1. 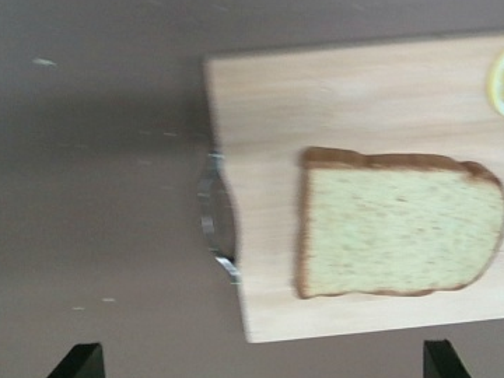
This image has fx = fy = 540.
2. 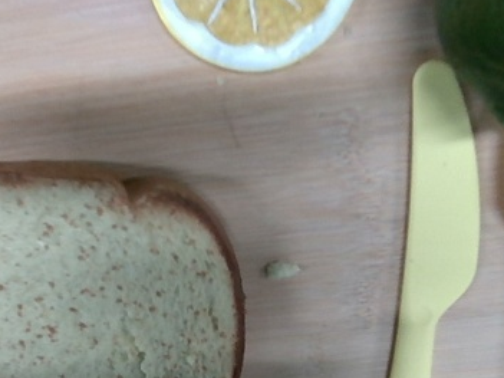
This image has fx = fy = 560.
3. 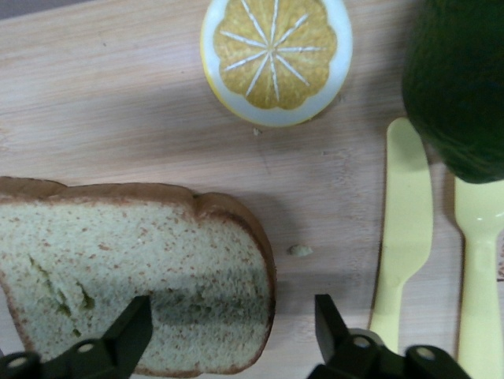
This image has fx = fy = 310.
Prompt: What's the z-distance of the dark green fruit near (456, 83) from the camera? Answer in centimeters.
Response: 7.6

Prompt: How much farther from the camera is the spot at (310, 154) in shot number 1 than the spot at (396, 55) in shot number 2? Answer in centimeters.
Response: 18.5

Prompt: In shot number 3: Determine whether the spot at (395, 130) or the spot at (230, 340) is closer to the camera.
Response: spot at (395, 130)

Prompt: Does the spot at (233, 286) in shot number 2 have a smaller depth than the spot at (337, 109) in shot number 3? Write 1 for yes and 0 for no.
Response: 0

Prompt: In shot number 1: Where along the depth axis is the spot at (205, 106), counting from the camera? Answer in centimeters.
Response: 35.3

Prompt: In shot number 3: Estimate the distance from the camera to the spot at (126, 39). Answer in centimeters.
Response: 12.4

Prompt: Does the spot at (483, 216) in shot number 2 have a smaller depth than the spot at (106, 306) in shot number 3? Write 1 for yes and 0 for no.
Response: 0

